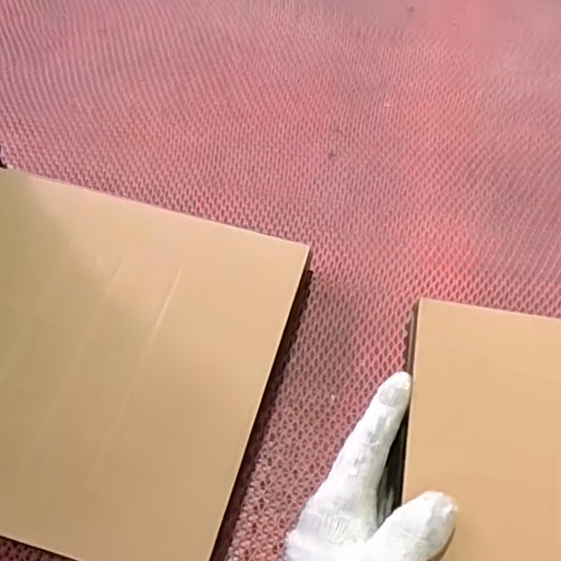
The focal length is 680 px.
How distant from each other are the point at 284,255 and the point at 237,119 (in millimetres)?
182

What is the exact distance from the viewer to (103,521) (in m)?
0.375

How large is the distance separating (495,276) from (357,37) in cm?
26.3

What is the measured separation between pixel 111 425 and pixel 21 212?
0.564 ft

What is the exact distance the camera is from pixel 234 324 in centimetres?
43.8

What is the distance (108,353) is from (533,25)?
488 millimetres

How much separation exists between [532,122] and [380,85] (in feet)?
0.428

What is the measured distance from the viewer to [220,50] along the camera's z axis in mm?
633

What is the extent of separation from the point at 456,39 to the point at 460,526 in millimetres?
454

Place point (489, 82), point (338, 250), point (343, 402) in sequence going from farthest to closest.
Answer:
point (489, 82) → point (338, 250) → point (343, 402)

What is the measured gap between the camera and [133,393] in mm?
418

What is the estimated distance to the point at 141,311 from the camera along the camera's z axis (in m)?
0.451

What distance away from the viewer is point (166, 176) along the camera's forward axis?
22.47 inches

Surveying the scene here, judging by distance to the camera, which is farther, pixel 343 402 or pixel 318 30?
pixel 318 30

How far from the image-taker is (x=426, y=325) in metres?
0.410

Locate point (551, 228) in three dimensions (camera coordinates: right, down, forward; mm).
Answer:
(208, -38, 542)

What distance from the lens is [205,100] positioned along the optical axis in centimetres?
60.5

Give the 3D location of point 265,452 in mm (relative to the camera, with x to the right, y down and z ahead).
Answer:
(-10, 113, 436)

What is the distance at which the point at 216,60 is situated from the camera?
626 mm

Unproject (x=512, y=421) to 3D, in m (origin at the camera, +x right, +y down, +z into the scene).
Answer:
(0.129, 0.080, 0.381)

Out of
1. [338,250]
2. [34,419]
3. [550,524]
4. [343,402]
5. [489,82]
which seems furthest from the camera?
[489,82]

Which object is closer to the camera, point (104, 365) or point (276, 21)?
point (104, 365)

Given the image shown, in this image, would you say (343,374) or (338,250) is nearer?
(343,374)
